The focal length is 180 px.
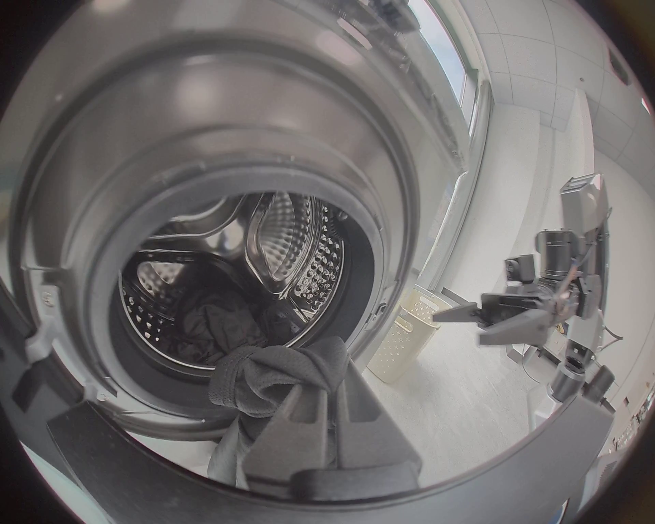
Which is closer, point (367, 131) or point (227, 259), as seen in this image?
point (367, 131)

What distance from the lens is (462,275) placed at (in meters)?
1.889

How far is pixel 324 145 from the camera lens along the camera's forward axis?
0.108 meters

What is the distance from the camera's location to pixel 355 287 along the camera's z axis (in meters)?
0.257

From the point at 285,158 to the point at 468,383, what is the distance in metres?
1.273

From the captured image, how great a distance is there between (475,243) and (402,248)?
225.5cm

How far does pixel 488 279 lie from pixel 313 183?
2.514 metres

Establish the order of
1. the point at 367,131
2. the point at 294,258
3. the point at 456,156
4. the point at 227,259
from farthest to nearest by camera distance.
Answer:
the point at 294,258 → the point at 227,259 → the point at 456,156 → the point at 367,131

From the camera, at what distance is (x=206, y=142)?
0.069 meters

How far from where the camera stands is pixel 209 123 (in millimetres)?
65

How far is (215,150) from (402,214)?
0.195 meters

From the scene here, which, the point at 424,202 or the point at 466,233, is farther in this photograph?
the point at 466,233

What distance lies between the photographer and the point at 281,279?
0.520 metres

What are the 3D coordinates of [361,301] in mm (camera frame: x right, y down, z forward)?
(51, 59, 255)

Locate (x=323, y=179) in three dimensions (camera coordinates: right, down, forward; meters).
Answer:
(-0.002, -0.058, 0.119)

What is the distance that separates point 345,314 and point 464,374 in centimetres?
110.2

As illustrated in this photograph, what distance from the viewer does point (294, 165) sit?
103 mm

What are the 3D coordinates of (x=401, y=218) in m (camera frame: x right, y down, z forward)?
(0.091, -0.053, 0.202)

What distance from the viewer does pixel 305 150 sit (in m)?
0.104

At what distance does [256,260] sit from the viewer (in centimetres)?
42.2

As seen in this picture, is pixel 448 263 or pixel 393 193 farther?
pixel 448 263

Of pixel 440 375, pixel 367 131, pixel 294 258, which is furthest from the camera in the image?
pixel 440 375

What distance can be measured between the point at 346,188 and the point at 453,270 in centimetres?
243.0
